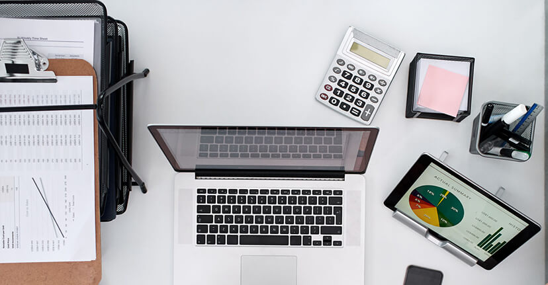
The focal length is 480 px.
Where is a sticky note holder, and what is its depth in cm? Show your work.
Location: (416, 86)
Edge pixels: (406, 116), (472, 57)
Size in the image = sqrt((472 - 406)^2 + (116 - 57)^2) = 89 px
Real size ≈ 15.4 cm
Distance = focal length * real size / size in the image = 480 * 15.4 / 89 = 83.1 cm
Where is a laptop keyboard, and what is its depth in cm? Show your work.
Location: (269, 217)
Edge pixels: (196, 216), (341, 217)
Size in the image = sqrt((341 - 196)^2 + (217 - 216)^2) = 145 px
Real size ≈ 26.0 cm
Distance = focal length * real size / size in the image = 480 * 26.0 / 145 = 86.1 cm
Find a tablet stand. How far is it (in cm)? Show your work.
Location: (431, 237)
Edge pixels: (397, 209), (470, 265)
Size in the image = sqrt((470 - 397)^2 + (265 - 209)^2) = 92 px
Real size ≈ 16.2 cm
Distance = focal length * real size / size in the image = 480 * 16.2 / 92 = 84.5 cm
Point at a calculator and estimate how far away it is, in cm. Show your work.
Location: (359, 76)
Edge pixels: (341, 113), (377, 40)
Size in the image = sqrt((377 - 341)^2 + (113 - 40)^2) = 81 px
Real size ≈ 14.7 cm
Distance = focal length * real size / size in the image = 480 * 14.7 / 81 = 87.1 cm
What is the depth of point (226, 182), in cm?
85.9
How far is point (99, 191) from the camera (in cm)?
80.4
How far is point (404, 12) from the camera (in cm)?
87.8
